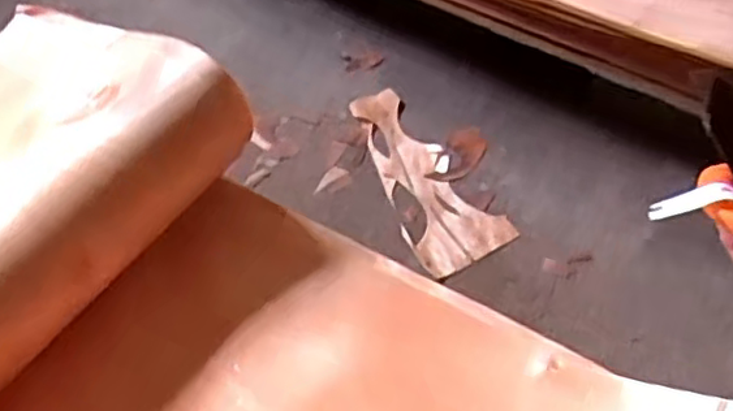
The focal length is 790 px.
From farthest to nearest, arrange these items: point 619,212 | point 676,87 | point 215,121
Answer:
point 619,212 > point 676,87 > point 215,121

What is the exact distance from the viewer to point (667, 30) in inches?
53.14

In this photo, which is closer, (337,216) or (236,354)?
(236,354)

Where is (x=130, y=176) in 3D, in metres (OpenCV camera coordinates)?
(-0.204, -0.025, 0.682)

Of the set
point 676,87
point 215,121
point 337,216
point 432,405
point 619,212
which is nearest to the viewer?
point 432,405

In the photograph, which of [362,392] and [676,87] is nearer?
[362,392]

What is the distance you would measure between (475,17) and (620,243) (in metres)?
0.55

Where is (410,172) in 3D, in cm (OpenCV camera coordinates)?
(10.2, -7.7, 181.9)

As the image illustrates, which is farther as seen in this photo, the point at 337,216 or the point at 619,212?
the point at 337,216

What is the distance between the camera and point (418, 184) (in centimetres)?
178.3

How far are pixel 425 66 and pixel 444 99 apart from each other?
95mm

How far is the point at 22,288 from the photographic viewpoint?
2.074ft

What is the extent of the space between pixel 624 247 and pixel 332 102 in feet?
2.78

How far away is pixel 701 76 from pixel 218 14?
4.083 feet

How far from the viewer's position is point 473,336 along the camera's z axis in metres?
0.70

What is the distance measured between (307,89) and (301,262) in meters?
1.33

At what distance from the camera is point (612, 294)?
1.56 m

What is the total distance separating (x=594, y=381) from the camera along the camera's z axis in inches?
25.48

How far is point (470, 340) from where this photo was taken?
701mm

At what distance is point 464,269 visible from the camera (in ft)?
5.28

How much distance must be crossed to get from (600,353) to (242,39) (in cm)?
120.2

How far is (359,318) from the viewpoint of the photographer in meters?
0.72

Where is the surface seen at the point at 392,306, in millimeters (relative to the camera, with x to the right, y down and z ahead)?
(24, 93, 725)
